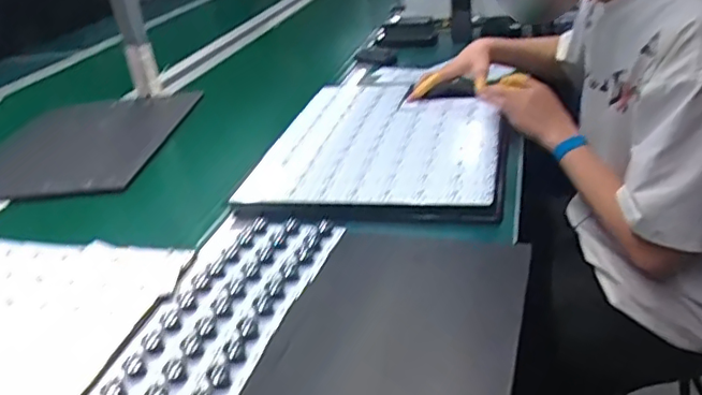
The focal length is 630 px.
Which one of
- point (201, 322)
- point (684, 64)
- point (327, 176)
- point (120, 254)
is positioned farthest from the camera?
point (327, 176)

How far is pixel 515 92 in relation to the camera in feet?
3.068

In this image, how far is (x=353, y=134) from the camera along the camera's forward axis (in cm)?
100.9

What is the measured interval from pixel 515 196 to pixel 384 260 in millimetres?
229

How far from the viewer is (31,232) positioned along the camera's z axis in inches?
39.34

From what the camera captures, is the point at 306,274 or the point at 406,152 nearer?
the point at 306,274

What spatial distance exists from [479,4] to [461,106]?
42.3 cm

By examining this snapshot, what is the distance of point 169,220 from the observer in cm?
119.6

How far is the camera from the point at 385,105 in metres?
1.111

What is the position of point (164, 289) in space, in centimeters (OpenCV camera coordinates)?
(-21.0, 10.4, 71.3)

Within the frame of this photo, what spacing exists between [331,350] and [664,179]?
0.440 m

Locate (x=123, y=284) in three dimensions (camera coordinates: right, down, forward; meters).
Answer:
(-0.261, 0.101, 0.728)

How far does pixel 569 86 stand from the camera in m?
1.035

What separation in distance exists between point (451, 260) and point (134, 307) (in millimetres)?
346

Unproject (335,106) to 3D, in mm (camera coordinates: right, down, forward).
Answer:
(-27, -157, 1091)

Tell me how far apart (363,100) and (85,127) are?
1.734 feet

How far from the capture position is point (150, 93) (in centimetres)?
143.0

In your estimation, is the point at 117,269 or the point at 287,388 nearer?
the point at 287,388

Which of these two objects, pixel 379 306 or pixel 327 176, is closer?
pixel 379 306

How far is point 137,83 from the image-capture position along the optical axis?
1.423m

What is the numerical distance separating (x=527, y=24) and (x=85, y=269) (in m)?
0.871

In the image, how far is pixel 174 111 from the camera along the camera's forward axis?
1262 mm

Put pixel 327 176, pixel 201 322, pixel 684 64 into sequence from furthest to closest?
pixel 327 176, pixel 684 64, pixel 201 322
